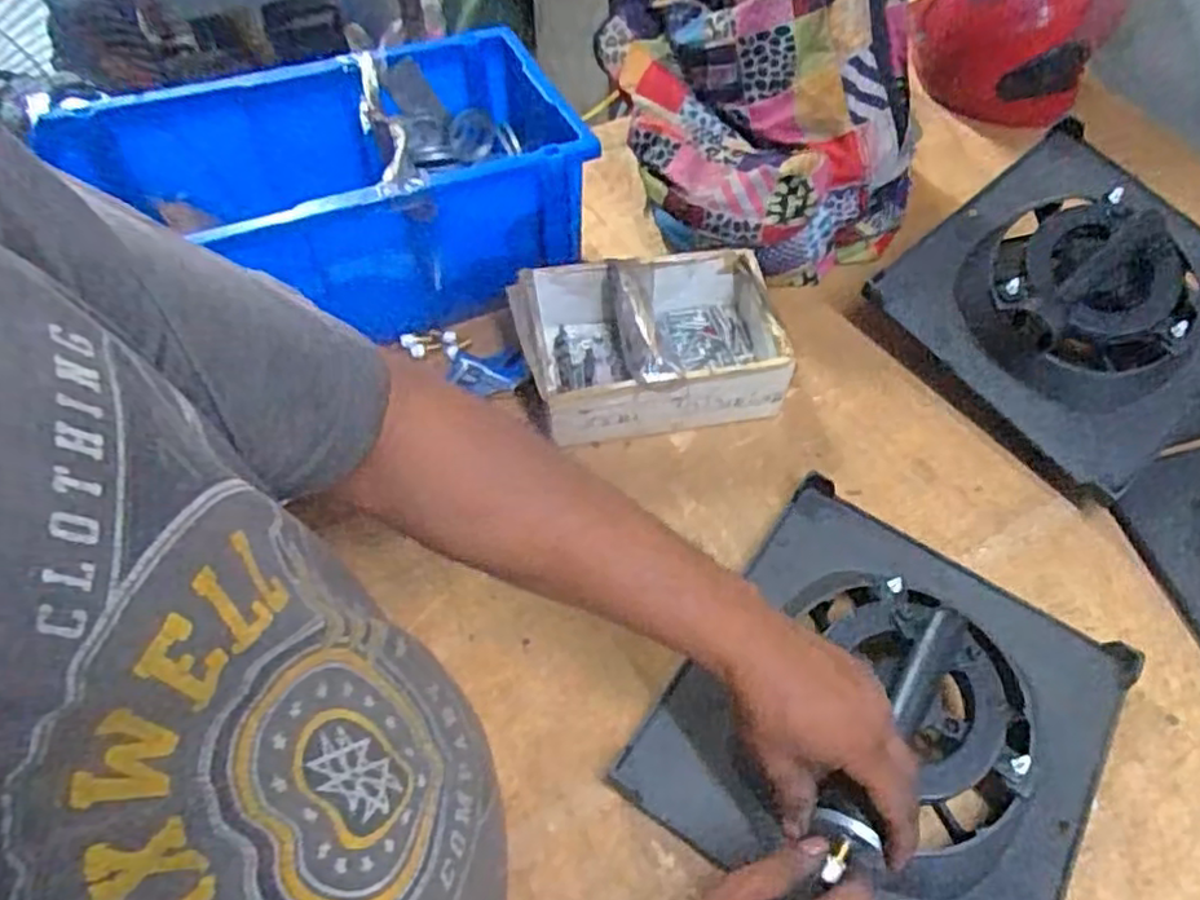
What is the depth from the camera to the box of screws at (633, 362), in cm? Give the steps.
Edges: (524, 364), (782, 327)
Physical size across the line of sight ~ 23.9 cm
Size in the image = sqrt((782 - 524)**2 + (364 - 327)**2) = 261 px
Focal length ~ 800 px
Depth = focal length * physical size / size in the image = 800 * 23.9 / 261 = 73.3 cm
